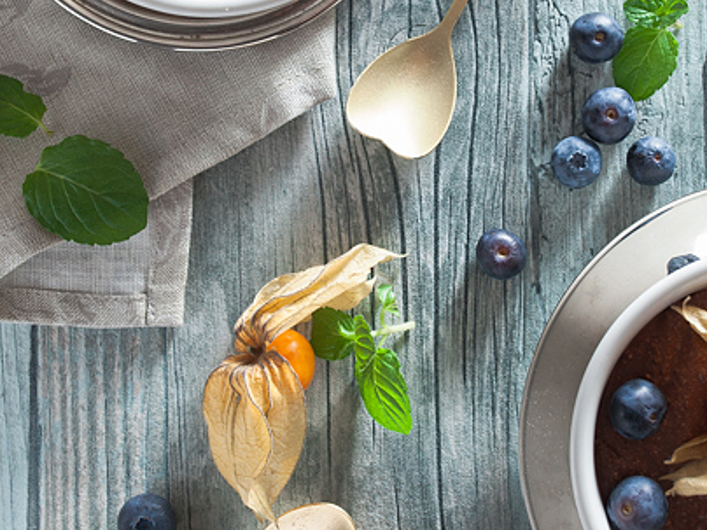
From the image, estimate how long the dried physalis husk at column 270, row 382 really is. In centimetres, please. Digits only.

7.5

